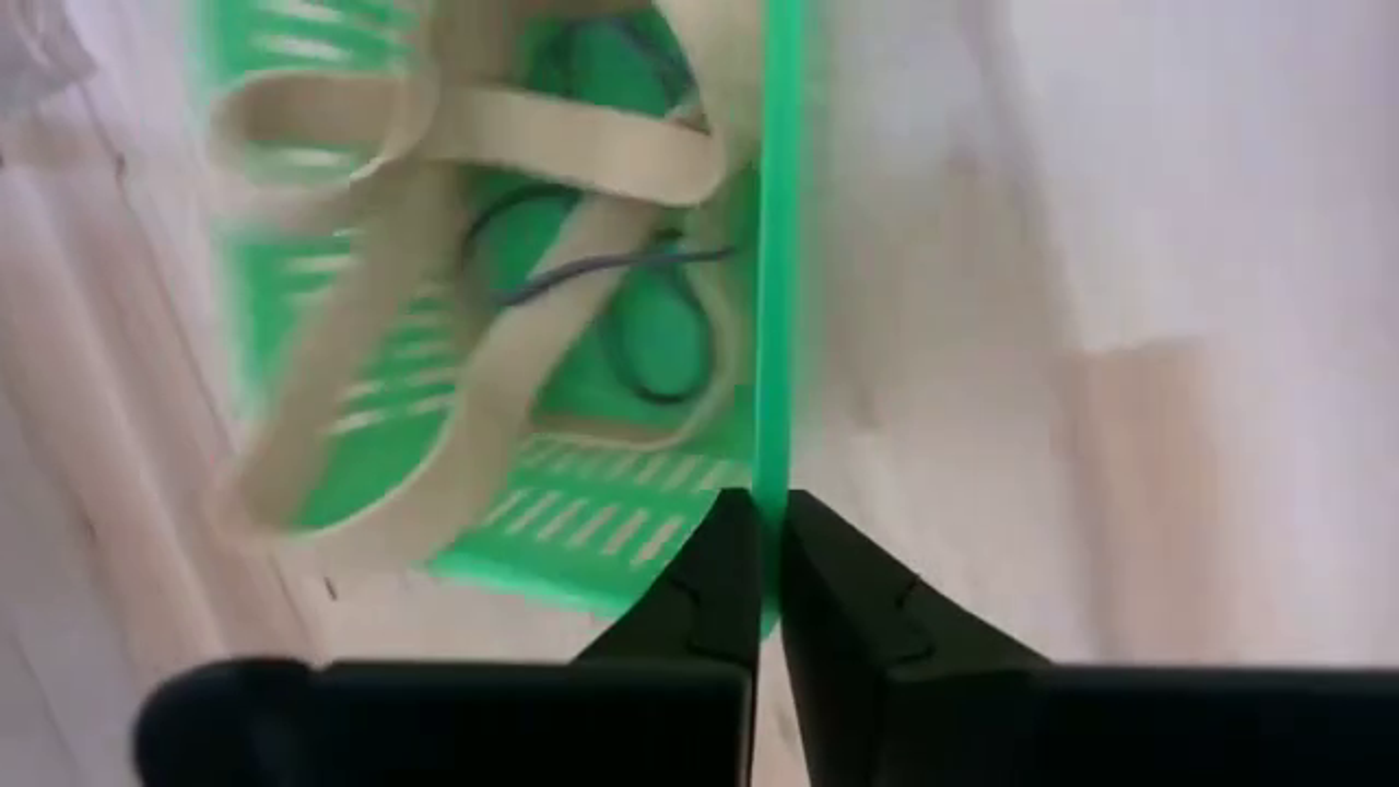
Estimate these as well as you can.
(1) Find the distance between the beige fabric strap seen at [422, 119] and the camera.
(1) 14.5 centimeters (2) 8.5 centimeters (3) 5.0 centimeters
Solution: 1
